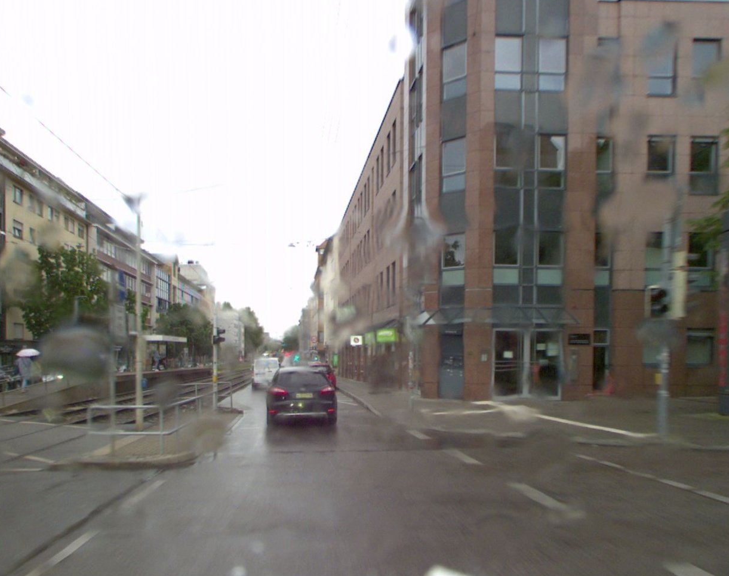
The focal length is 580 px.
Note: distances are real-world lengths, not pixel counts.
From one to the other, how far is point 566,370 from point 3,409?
19459 mm

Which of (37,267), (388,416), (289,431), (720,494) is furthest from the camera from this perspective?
(37,267)

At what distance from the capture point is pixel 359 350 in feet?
139

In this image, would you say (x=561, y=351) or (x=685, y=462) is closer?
(x=685, y=462)

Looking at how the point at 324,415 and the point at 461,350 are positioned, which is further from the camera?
the point at 461,350

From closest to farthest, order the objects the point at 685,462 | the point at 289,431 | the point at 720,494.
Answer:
the point at 720,494, the point at 685,462, the point at 289,431

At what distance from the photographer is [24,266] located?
4300cm

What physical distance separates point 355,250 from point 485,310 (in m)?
25.4

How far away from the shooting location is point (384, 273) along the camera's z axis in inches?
1209

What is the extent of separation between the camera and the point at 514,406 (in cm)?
1738

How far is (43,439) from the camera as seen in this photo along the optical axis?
36.8 ft

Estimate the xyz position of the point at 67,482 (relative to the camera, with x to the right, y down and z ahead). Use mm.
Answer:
(-4043, 2599, 7276)

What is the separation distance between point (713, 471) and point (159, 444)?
29.4 feet

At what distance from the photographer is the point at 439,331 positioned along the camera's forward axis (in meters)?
21.3

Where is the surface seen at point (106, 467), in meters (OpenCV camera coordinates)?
(-3.98, 2.72, 8.32)

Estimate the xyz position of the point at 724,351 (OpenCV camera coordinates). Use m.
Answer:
(8.45, 1.59, 14.48)

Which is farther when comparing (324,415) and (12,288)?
(12,288)

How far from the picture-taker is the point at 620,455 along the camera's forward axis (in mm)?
8971

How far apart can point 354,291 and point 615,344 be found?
25.6 metres

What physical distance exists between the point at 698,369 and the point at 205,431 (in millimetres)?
17569

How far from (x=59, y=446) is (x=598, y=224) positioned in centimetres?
1861

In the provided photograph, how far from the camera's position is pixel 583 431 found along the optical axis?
11714mm

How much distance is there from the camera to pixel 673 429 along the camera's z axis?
10.9m
